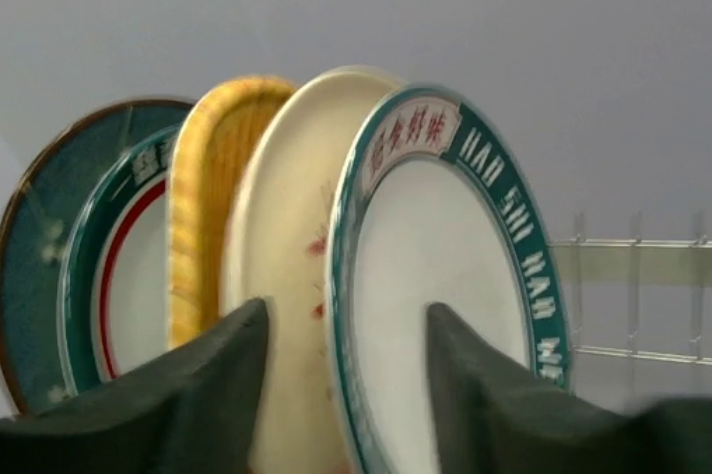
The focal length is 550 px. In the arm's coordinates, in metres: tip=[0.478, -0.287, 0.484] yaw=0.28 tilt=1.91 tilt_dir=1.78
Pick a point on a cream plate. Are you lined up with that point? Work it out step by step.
Cream plate: pixel (277, 237)
Where the gripper would land, going straight down: (344, 311)
Error right in the picture ~ -0.019 m
Error up in the picture ~ 0.027 m
Picture right, in the arm's axes = (cos(yaw), sin(yaw)) = (cos(0.28), sin(0.28)) = (0.961, 0.276)
Picture up, in the arm's axes = (-sin(yaw), cos(yaw)) = (-0.276, 0.961)
Move = error right * picture right + error up * picture up = -0.019 * (0.961, 0.276) + 0.027 * (-0.276, 0.961) = (-0.026, 0.021) m
Goal = tip + move = (0.478, -0.287) + (-0.026, 0.021) = (0.452, -0.266) m
Length of the move = sqrt((-0.026)**2 + 0.021**2) = 0.033 m
Lined up (within 0.02 m)? 0.033 >= 0.02, so no
